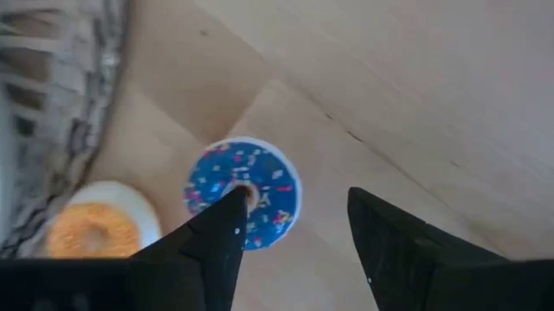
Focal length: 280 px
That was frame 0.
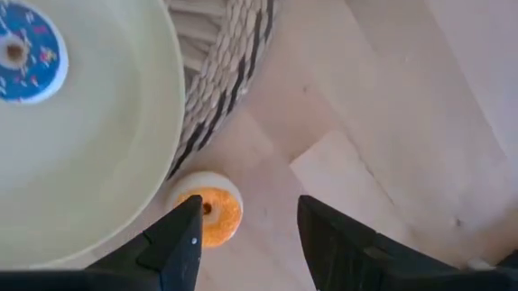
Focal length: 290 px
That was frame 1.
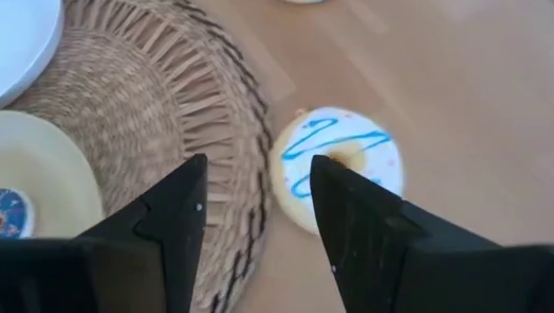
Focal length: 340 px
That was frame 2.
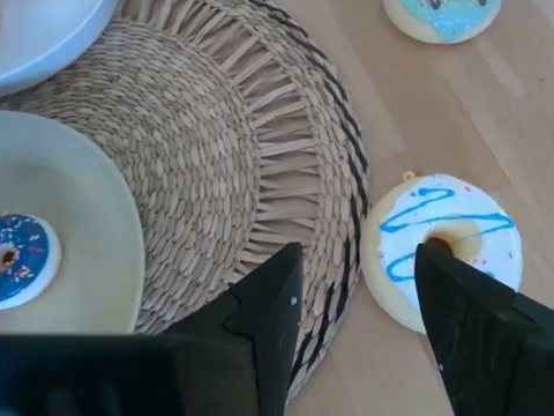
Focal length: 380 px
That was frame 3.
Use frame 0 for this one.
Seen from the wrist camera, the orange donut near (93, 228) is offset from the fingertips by 9 cm to the left.
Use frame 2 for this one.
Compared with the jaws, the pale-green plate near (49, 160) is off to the left.
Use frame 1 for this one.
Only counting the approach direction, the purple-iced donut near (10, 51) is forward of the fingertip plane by 6 cm.
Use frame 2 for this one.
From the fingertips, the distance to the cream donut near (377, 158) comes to 13 cm.
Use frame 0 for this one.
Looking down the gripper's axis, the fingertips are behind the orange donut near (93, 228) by 1 cm.
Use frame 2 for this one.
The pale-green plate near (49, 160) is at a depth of 25 cm.
